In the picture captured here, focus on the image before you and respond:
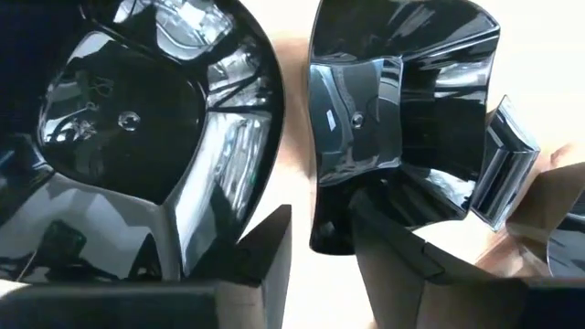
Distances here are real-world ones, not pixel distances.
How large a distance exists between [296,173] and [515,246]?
21.5 centimetres

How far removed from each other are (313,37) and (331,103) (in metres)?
0.023

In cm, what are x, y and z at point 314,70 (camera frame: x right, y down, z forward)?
(0.6, -3.2, 10.0)

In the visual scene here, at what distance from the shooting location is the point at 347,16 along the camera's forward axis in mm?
99

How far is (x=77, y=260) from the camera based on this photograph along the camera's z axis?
0.074 m

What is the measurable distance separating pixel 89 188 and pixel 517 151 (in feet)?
0.762

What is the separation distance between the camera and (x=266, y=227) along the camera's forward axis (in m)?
0.084

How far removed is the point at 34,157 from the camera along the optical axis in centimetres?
7.4

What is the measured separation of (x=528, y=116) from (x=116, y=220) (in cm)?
25.1

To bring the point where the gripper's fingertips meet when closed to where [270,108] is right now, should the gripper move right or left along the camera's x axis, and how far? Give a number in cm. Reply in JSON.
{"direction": "left", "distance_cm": 1.9}

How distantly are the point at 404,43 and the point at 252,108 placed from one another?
0.225 feet

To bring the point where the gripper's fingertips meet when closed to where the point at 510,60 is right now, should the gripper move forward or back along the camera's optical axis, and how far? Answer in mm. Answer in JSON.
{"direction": "forward", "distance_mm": 73}

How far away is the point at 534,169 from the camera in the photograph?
0.224 meters

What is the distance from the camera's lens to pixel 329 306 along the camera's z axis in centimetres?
15.4

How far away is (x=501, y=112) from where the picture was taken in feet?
0.588

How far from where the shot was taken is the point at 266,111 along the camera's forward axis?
0.089 metres

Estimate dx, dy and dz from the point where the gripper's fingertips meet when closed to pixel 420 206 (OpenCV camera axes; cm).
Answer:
(4.0, -0.1, 1.4)

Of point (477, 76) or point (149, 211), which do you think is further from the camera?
point (477, 76)

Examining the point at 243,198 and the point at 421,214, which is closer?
the point at 243,198

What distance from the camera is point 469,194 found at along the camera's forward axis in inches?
5.06

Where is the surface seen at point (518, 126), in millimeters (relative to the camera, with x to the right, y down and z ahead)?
(142, -25, 189)

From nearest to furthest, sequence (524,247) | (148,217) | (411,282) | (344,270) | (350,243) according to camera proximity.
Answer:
(411,282) < (148,217) < (350,243) < (344,270) < (524,247)

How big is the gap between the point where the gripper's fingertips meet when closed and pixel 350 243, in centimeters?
1.3

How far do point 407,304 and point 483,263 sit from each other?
195 mm

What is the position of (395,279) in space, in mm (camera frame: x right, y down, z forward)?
(23, 27, 70)

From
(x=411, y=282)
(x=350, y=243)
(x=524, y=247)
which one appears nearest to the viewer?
(x=411, y=282)

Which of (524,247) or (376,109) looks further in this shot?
(524,247)
